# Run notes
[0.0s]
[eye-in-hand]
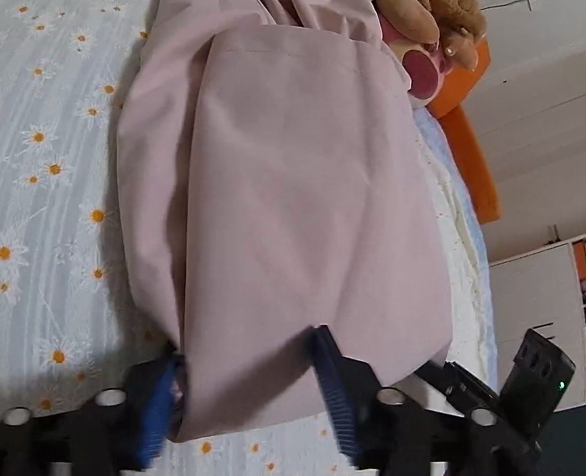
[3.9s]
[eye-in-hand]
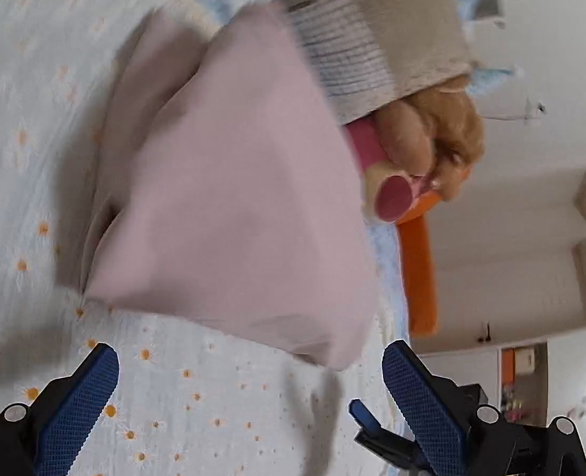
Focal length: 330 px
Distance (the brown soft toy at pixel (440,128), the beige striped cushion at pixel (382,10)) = 0.329 m
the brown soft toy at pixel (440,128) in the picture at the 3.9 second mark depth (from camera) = 0.638 m
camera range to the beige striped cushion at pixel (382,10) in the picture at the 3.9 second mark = 0.382 m
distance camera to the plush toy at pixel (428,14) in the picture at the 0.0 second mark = 0.590 m
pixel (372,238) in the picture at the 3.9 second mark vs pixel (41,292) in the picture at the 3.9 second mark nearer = pixel (41,292) in the picture at the 3.9 second mark
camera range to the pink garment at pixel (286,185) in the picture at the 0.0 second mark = 0.134 m
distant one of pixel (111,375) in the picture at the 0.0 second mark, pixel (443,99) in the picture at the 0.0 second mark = pixel (443,99) in the picture at the 0.0 second mark
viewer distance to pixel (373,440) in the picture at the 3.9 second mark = 0.312 m
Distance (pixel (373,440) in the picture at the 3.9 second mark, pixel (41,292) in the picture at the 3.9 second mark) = 0.355 m
